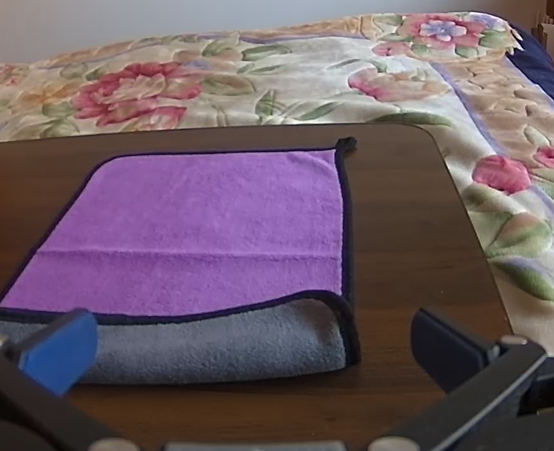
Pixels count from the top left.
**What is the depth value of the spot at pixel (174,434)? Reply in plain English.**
Looks like 26.3 centimeters.

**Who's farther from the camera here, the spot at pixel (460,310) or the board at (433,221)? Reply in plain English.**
Looks like the board at (433,221).

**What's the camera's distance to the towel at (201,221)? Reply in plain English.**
43.2 centimeters or so.

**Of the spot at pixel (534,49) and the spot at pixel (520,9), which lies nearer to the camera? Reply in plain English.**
The spot at pixel (534,49) sits closer.

